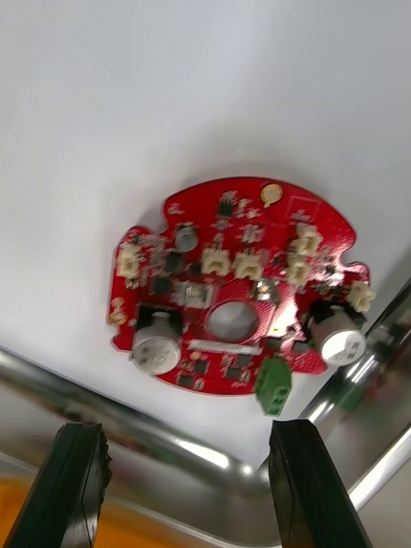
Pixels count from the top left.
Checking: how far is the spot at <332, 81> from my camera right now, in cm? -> approximately 12.2 centimeters
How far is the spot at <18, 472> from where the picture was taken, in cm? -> approximately 12.9 centimeters
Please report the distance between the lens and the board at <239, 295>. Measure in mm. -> approximately 135 millimeters
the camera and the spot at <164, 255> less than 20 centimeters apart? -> yep
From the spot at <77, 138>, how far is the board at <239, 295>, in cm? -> approximately 7.7 centimeters
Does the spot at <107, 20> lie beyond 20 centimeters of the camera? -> nope
